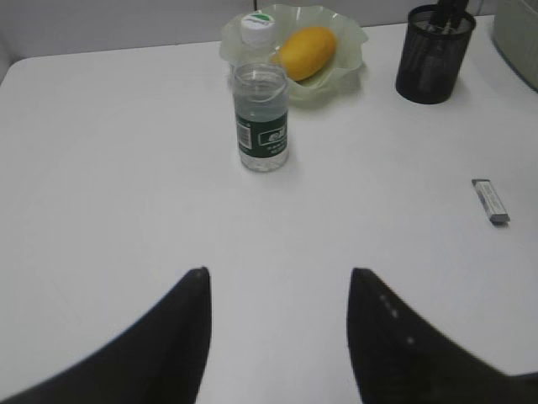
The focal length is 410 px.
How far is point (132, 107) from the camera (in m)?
0.574
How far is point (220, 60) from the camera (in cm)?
65.1
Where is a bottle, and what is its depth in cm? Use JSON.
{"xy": [261, 80], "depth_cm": 40.5}
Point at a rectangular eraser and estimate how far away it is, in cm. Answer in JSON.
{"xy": [498, 215], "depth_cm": 42.5}
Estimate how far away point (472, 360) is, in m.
0.075
